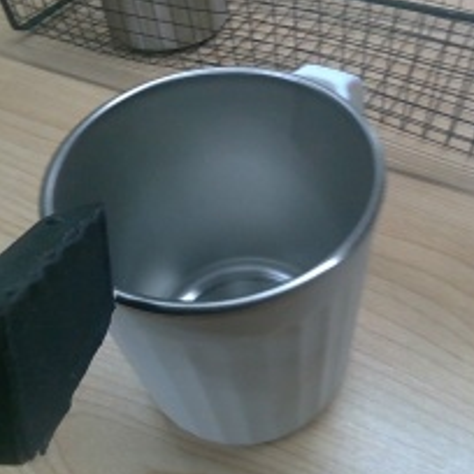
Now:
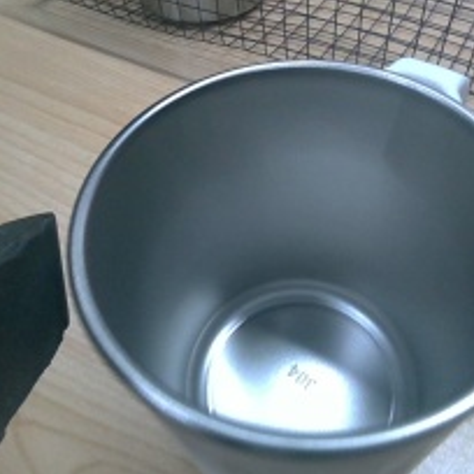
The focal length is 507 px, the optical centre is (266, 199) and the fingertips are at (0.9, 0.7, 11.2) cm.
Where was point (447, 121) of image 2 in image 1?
[327, 106]
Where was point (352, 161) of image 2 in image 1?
[267, 145]
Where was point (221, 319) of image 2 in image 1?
[181, 290]
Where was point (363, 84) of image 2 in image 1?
[268, 84]
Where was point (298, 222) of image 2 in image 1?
[231, 199]
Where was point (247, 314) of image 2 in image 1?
[203, 288]
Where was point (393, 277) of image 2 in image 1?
[313, 245]
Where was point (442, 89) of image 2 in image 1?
[333, 87]
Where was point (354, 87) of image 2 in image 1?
[261, 87]
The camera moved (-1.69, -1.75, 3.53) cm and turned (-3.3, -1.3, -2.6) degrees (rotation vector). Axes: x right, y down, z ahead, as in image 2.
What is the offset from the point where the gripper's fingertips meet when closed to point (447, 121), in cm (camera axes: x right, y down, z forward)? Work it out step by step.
In image 1: (327, 106)
Lens distortion: small
Without the rotation = (327, 106) rotated by (3.3, 1.3, 2.6) degrees = (344, 78)
Shift in x = 344 − 447 = -103 px
Pixels from centre = 344 − 266 = 78 px
Depth = (focal length × move right − pixels from centre × move ahead) / shift = (507 × (-1.69) − 78 × 3.53) / (-103) = (-856.83 − 275.34) / (-103) = -1132.17 / (-103) = 11.0 cm
Right of the camera = (x − centre x) × depth / focal length = (447 − 266) × 11.0 / 507 = 3.9 cm
Down from the camera = (y − centre y) × depth / focal length = (121 − 199) × 11.0 / 507 = -1.7 cm
From the fingertips = (right, down, depth) − fingertips = (3.9, -1.7, 11.0) − (0.9, 0.7, 11.2) = (3.0, -2.4, -0.2) cm
Would closing now pinch that exact spot? no
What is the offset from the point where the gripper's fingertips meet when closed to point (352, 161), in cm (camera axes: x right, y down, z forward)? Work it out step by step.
In image 1: (267, 145)
Lens distortion: small
Without the rotation = (267, 145) rotated by (3.3, 1.3, 2.6) degrees = (282, 116)
Shift in x = 282 − 352 = -70 px
Pixels from centre = 282 − 266 = 16 px
Depth = (focal length × move right − pixels from centre × move ahead) / shift = (507 × (-1.69) − 16 × 3.53) / (-70) = (-856.83 − 56.48) / (-70) = -913.31 / (-70) = 13.0 cm
Right of the camera = (x − centre x) × depth / focal length = (352 − 266) × 13.0 / 507 = 2.2 cm
Down from the camera = (y − centre y) × depth / focal length = (161 − 199) × 13.0 / 507 = -1.0 cm
From the fingertips = (right, down, depth) − fingertips = (2.2, -1.0, 13.0) − (0.9, 0.7, 11.2) = (1.3, -1.7, 1.8) cm
Would closing now pinch that exact spot? no
